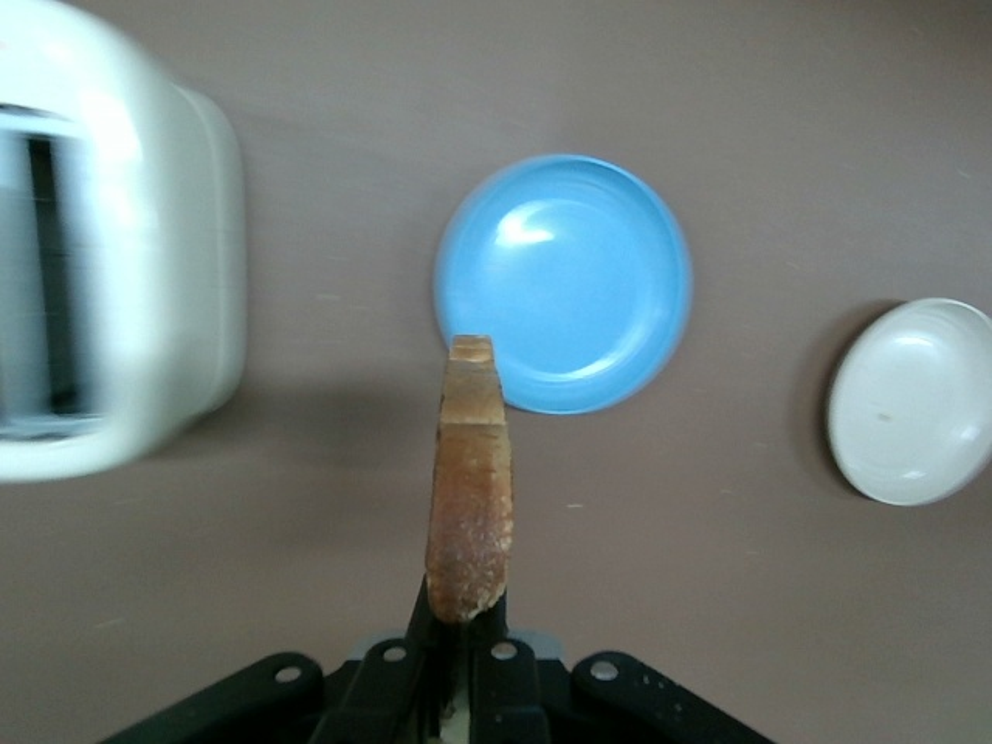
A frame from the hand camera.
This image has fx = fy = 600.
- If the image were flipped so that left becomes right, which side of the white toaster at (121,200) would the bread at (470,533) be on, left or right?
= left
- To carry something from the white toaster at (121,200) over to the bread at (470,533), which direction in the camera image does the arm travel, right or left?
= right
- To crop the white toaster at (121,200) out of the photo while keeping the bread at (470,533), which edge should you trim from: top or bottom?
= top
